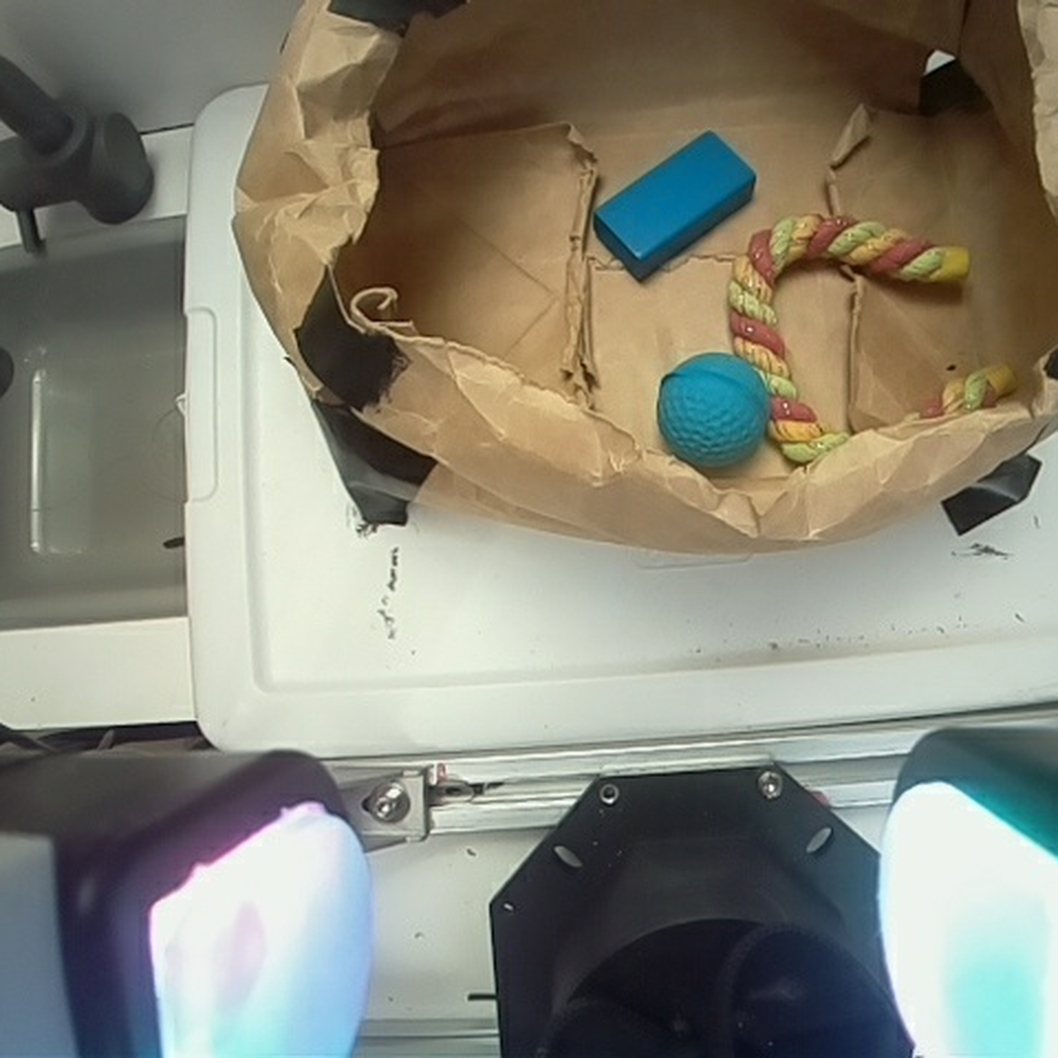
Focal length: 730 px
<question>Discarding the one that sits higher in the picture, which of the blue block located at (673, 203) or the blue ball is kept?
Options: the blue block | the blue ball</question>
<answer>the blue ball</answer>
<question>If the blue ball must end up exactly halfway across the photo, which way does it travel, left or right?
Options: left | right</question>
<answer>left</answer>
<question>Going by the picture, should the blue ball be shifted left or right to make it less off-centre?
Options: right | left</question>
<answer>left</answer>
